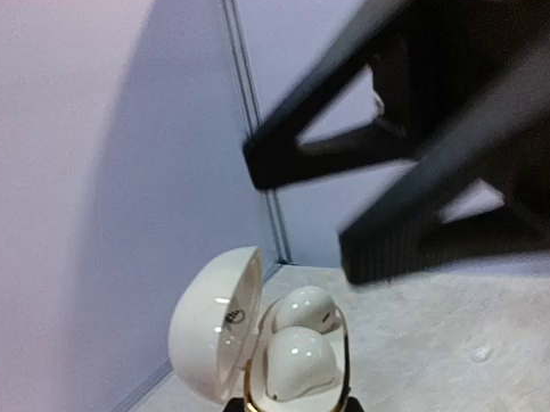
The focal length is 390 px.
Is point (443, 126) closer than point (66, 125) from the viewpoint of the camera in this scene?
Yes

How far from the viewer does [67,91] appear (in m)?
0.508

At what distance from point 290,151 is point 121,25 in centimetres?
62.1

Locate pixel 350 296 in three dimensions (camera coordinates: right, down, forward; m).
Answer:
(0.146, 0.177, 0.734)

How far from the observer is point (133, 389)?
58.6 cm

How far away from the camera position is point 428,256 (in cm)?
7.9

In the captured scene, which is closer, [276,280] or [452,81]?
[452,81]

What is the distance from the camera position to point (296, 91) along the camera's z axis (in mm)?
101

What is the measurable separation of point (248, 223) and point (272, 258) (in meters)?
0.128

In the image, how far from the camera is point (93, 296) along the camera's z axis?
1.787 ft

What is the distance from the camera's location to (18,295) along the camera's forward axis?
43.9 centimetres

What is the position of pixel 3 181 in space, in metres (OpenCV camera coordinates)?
(-0.359, -0.034, 0.428)

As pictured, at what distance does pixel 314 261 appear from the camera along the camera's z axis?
3.126 feet

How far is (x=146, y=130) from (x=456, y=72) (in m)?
0.601

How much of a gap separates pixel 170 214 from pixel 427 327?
490mm

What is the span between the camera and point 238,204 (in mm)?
861

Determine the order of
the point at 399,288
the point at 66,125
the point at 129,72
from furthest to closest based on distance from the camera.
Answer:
the point at 399,288 → the point at 129,72 → the point at 66,125

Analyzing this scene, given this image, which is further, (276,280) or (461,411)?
(276,280)

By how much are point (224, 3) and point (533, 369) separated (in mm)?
921

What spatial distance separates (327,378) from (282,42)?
2.693 feet

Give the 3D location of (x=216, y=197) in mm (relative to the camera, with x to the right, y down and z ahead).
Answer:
(-120, -18, 798)

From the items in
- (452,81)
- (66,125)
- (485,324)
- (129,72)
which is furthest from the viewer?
(129,72)

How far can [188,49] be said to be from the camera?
725 millimetres
